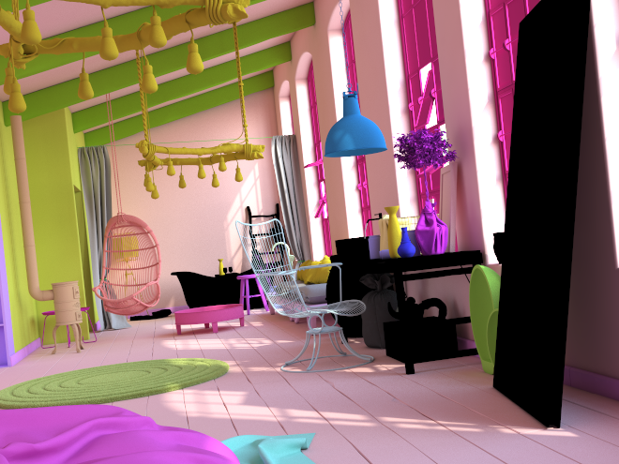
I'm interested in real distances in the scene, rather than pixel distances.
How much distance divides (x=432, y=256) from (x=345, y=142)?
51.4 inches

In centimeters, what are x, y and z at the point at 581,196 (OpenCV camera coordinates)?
(149, -20, 453)

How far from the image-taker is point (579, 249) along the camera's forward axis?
4.61 metres

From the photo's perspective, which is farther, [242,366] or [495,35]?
[242,366]

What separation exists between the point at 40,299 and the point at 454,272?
18.7ft

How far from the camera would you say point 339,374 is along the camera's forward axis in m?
6.14

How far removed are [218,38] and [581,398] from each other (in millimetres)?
7578

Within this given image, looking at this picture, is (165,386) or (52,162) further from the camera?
(52,162)

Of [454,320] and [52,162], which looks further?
[52,162]

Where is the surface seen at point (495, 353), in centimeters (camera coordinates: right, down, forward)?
(113, 74, 501)

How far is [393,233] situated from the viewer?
6.13 meters

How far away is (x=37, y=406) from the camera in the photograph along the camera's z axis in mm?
6034

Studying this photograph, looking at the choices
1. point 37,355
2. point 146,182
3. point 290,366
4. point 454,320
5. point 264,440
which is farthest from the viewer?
point 146,182

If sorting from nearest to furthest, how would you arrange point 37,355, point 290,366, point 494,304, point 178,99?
point 494,304
point 290,366
point 37,355
point 178,99

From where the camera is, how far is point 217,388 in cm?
611

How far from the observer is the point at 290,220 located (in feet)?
42.9

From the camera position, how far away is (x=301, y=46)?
12.0 m

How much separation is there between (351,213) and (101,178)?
14.3 ft

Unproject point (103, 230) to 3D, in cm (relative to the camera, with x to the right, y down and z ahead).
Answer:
(-309, -3, 1261)

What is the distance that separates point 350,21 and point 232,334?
4013 millimetres

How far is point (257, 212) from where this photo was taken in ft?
49.1

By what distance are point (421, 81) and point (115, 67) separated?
448 cm

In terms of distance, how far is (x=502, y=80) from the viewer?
5910 millimetres
